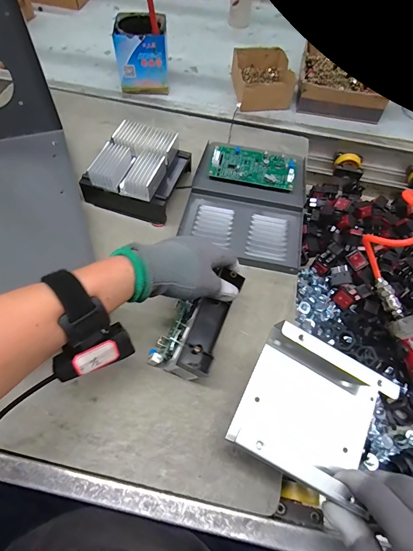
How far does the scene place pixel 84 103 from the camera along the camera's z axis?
1.963 feet

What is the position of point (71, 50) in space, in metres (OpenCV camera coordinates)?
(-0.294, -0.490, 0.708)

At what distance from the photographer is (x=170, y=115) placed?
0.622 metres

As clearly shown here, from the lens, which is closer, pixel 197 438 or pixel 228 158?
pixel 197 438

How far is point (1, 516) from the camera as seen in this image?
1.399 ft

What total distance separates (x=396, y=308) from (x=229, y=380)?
263mm

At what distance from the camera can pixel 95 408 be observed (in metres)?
0.358

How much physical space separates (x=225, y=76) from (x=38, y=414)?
0.720 meters

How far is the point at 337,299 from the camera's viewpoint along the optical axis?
497 mm

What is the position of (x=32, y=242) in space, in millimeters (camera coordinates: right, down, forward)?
(-257, -49, 481)

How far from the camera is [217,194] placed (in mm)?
528

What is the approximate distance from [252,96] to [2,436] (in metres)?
0.647

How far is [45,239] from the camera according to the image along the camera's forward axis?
487 millimetres

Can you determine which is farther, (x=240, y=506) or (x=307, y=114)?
(x=307, y=114)

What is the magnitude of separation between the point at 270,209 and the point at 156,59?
14.28 inches

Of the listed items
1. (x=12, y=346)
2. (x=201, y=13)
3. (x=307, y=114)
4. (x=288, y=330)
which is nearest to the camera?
(x=12, y=346)

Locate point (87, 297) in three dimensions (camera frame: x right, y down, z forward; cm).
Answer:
(-9.5, 1.8, 26.0)

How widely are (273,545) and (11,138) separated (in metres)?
0.655

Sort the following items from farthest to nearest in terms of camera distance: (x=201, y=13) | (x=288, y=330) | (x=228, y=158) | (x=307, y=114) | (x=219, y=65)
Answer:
(x=201, y=13), (x=219, y=65), (x=307, y=114), (x=228, y=158), (x=288, y=330)

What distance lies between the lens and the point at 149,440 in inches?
13.63

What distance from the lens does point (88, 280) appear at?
263 mm

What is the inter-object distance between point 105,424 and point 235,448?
0.142 metres

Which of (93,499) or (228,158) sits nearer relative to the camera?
(93,499)
